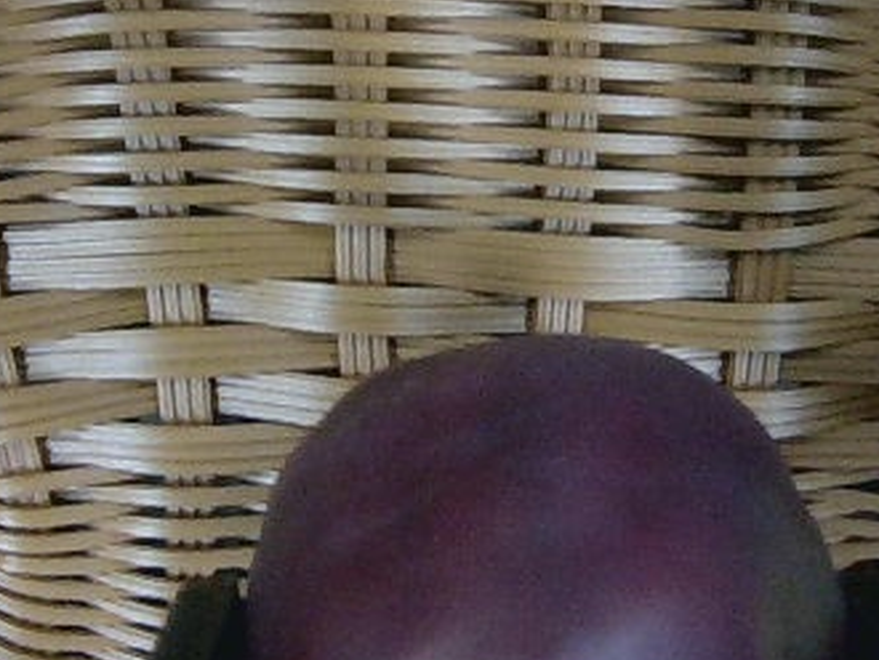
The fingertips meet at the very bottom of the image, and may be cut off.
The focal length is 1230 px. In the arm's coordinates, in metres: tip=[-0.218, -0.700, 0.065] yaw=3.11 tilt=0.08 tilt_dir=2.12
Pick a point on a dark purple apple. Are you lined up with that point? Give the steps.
Dark purple apple: pixel (550, 597)
Where the gripper would land: (497, 474)
Gap right in the picture ≈ -0.002 m
Gap up in the picture ≈ 0.023 m, after correcting for the viewing angle (in raw pixels, the point is below the landing spot)
Picture right, in the arm's axes = (cos(yaw), sin(yaw)) = (cos(3.11), sin(3.11)) = (-1.000, 0.032)
Picture up, in the arm's axes = (-sin(yaw), cos(yaw)) = (-0.032, -1.000)
Move = gap right * picture right + gap up * picture up = -0.002 * (-1.000, 0.032) + 0.023 * (-0.032, -1.000) = (0.001, -0.023) m
Goal = tip + move = (-0.218, -0.700) + (0.001, -0.023) = (-0.217, -0.723) m
Length of the move = sqrt(0.001^2 + (-0.023)^2) = 0.023 m
Lined up (within 0.02 m)? 0.023 >= 0.02, so no
